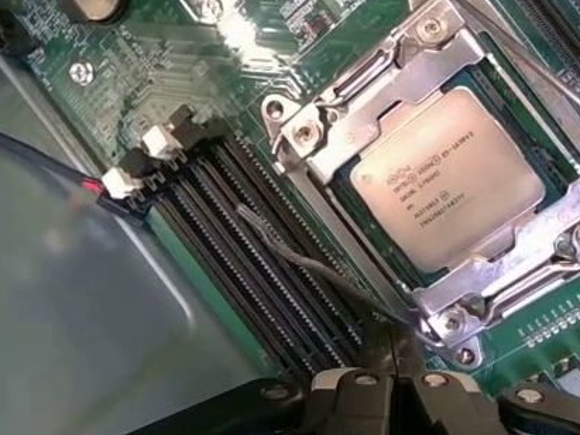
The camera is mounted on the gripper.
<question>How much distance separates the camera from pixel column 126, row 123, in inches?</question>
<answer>It's roughly 7.6 inches from the lens.</answer>
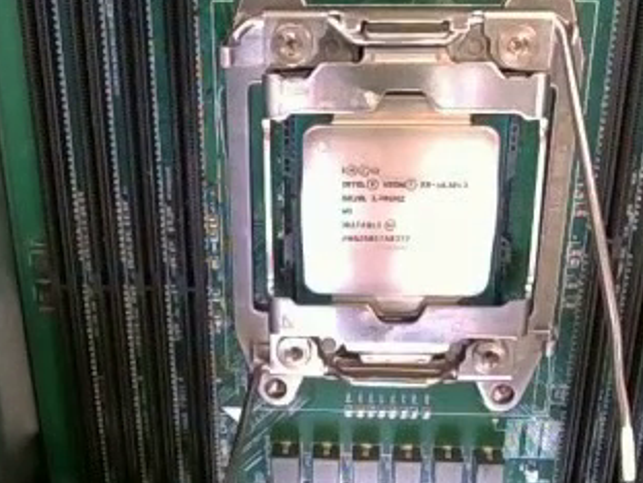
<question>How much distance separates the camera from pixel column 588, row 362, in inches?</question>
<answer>It's roughly 7.7 inches from the lens.</answer>
